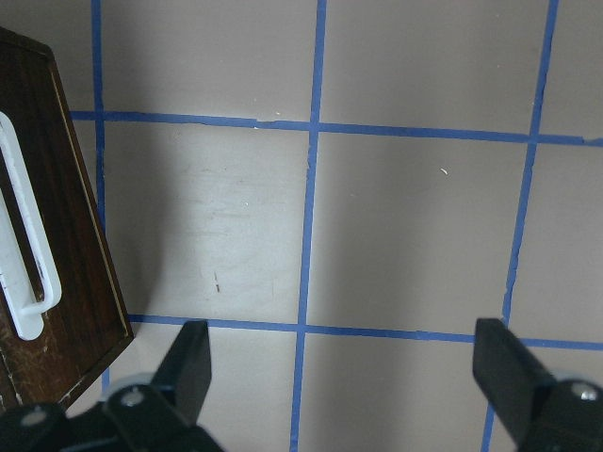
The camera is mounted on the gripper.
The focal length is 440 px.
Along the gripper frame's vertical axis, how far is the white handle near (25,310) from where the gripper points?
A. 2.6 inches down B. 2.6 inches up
A. 2.6 inches down
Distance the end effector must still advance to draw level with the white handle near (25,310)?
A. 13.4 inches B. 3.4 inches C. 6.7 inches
C. 6.7 inches
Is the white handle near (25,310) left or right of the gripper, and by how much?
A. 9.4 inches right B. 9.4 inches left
B. 9.4 inches left
